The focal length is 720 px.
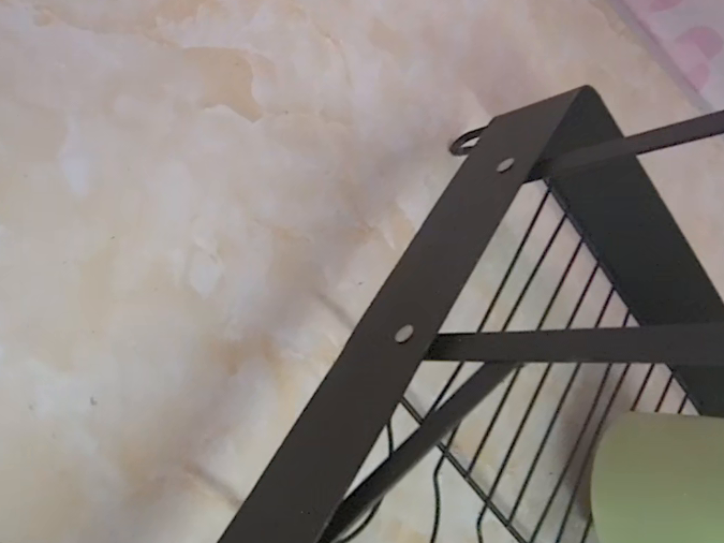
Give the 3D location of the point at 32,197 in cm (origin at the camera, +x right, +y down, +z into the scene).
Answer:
(-12.2, -2.5, 25.0)

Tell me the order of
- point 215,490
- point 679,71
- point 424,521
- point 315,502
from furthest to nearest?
1. point 679,71
2. point 424,521
3. point 215,490
4. point 315,502

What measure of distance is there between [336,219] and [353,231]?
0.011 metres

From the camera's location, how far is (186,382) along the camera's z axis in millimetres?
283

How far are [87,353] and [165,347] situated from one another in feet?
0.103

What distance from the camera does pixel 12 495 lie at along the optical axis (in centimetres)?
23.7

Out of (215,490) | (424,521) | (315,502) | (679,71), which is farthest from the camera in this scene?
(679,71)

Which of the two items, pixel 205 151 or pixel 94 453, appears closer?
pixel 94 453

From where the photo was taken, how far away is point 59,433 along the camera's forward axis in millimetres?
249

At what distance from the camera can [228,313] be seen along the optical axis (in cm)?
29.8

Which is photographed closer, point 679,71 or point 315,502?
point 315,502

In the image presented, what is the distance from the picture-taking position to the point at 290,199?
323 mm

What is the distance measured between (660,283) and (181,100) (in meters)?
0.277

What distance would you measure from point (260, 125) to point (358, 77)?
0.065 meters

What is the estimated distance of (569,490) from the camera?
1.366ft

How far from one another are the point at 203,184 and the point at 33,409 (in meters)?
0.107

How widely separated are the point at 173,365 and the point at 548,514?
0.229m

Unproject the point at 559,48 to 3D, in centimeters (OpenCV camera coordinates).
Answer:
(11.8, -12.8, 46.1)

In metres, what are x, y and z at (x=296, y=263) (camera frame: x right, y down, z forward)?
(-0.032, -0.003, 0.322)

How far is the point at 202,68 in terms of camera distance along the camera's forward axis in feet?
0.984

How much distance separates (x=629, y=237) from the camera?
405mm

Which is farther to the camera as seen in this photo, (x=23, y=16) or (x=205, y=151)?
(x=205, y=151)

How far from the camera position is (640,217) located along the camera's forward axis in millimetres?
390
